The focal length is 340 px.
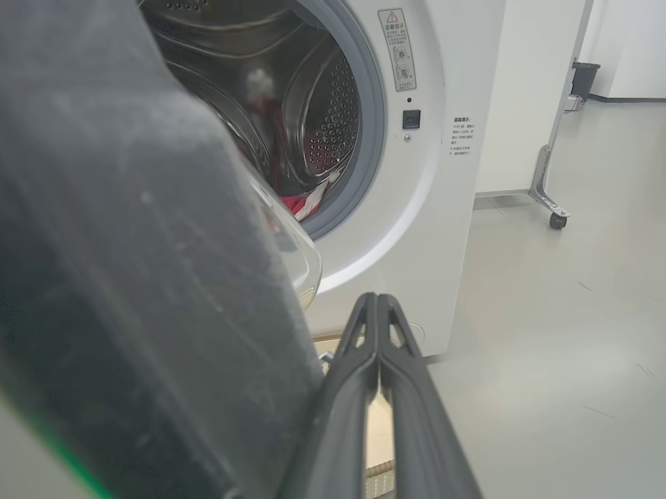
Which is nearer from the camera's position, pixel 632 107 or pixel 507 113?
pixel 507 113

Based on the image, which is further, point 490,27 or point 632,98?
point 632,98

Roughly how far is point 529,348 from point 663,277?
527 millimetres

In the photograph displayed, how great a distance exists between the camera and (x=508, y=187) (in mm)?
1124

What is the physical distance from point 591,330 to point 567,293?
0.419 feet

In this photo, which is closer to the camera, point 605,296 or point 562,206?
point 605,296

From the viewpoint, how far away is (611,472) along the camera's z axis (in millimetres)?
439

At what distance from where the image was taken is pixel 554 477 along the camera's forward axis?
0.445 metres

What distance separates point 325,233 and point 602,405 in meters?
0.575

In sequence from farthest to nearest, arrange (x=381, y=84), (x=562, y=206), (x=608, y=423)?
(x=562, y=206) > (x=608, y=423) > (x=381, y=84)

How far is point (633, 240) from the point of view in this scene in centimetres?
96.2

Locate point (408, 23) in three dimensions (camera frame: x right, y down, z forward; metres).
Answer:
(0.076, -0.225, 0.337)

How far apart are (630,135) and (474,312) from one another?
2125mm

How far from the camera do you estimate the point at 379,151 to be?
40.4cm

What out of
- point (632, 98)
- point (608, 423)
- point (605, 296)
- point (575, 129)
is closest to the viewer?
point (608, 423)

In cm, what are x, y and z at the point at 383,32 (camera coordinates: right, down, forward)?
(5.1, -21.8, 34.2)

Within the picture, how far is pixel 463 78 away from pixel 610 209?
3.873 feet

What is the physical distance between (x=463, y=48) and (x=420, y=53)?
4.4 centimetres

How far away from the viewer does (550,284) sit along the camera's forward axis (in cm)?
81.1

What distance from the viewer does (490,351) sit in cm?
65.1

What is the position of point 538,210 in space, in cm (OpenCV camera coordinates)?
(74.6, -14.4, 115.6)

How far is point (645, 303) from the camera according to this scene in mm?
728

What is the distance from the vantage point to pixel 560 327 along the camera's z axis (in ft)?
2.256
